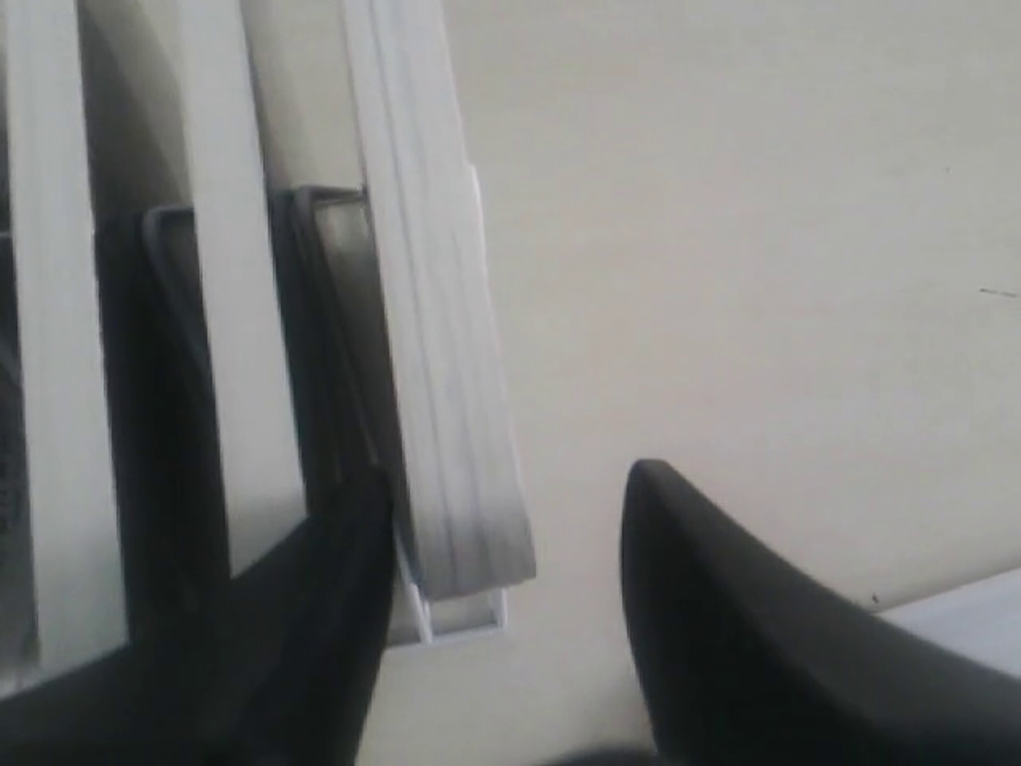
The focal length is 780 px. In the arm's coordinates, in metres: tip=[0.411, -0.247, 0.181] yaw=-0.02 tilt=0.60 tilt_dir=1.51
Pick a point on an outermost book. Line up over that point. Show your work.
Outermost book: at (439, 385)
Going straight down, the gripper lands at: (518, 556)
Offset right in the picture: about -0.011 m
Offset up in the picture: about 0.024 m
Picture right, in the arm's axes = (cos(yaw), sin(yaw)) = (cos(-0.02), sin(-0.02)) = (1.000, -0.020)
Picture up, in the arm's axes = (-sin(yaw), cos(yaw)) = (0.020, 1.000)
Move = offset right * picture right + offset up * picture up = -0.011 * (1.000, -0.020) + 0.024 * (0.020, 1.000) = (-0.011, 0.024) m
Goal = tip + move = (0.411, -0.247) + (-0.011, 0.024) = (0.400, -0.223) m
Distance to move = sqrt((-0.011)^2 + 0.024^2) = 0.026 m
Lined up already (within 0.02 m)? 0.026 >= 0.02, so no
